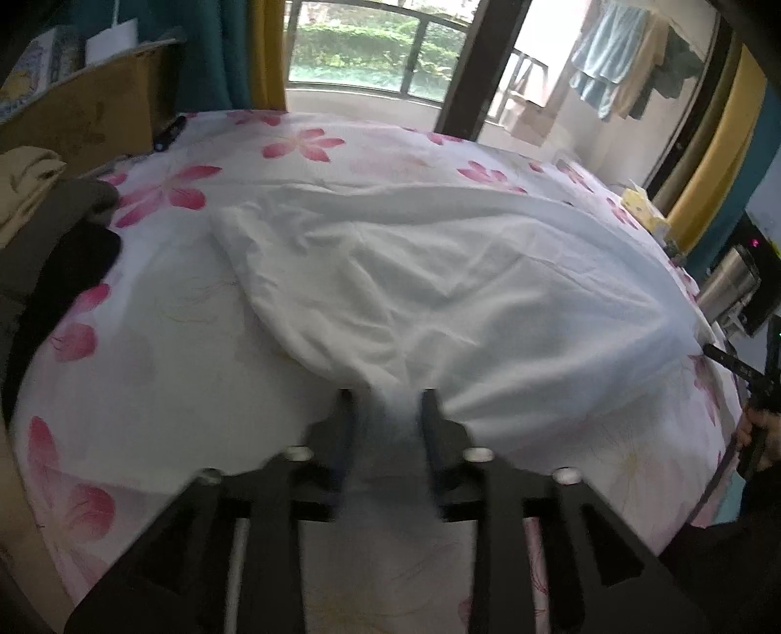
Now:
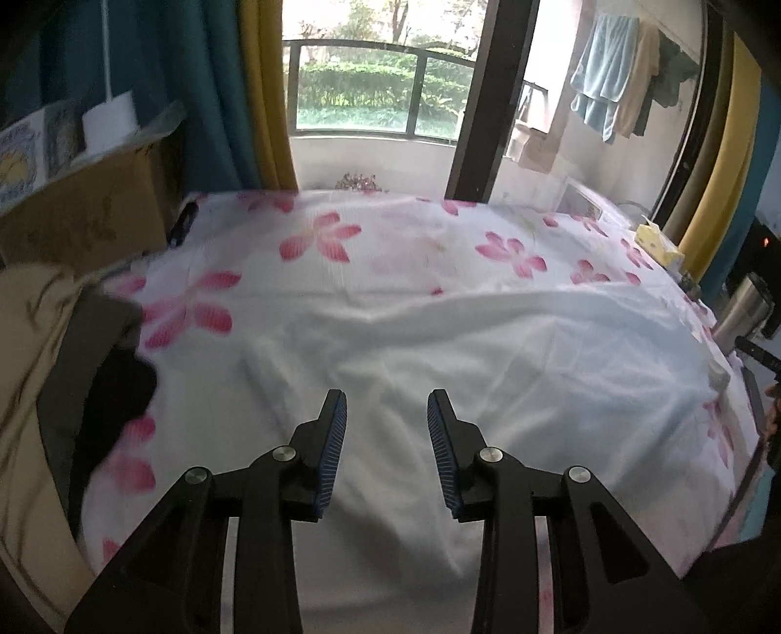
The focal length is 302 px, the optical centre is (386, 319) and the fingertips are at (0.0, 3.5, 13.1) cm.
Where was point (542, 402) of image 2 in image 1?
[522, 283]
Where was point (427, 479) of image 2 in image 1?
[397, 333]
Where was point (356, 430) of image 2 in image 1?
[318, 284]
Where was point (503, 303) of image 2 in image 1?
[483, 200]
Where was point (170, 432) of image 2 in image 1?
[123, 296]
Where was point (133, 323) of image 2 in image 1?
[107, 204]
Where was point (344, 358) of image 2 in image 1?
[315, 226]
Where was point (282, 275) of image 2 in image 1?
[261, 168]
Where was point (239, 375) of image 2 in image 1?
[204, 244]
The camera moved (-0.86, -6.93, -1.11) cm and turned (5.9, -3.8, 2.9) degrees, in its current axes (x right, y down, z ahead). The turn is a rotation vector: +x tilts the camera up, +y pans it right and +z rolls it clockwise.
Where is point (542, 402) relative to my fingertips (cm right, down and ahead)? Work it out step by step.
Same point in image 1: (522, 283)
Lens distortion: too large to triangulate
Estimated depth: about 21.6 cm
Right of the camera: about 12.7 cm
Down from the camera: about 6.7 cm
Offset = (right, down, depth) - fingertips = (12.7, 6.7, 21.6) - (0.0, 3.5, 13.1) = (12.7, 3.2, 8.5) cm
Would the fingertips close on that exact spot? no
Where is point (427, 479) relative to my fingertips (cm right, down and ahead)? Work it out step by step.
Same point in image 1: (397, 333)
Lens distortion: too large to triangulate
Estimated depth: about 16.5 cm
Right of the camera: about 2.5 cm
Down from the camera: about 9.8 cm
Offset = (right, down, depth) - fingertips = (2.5, 9.8, 16.5) - (0.0, 3.5, 13.1) = (2.5, 6.3, 3.4) cm
Would the fingertips close on that exact spot? no
